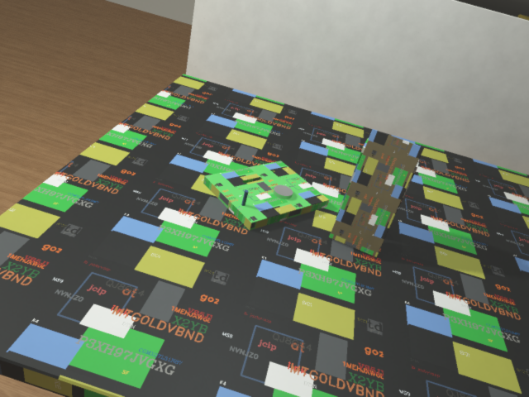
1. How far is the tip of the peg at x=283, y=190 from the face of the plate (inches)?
0.3 inches.
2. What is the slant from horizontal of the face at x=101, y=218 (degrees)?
0 degrees.
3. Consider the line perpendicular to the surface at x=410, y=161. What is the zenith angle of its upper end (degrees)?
69 degrees.
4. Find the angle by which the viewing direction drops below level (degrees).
33 degrees.
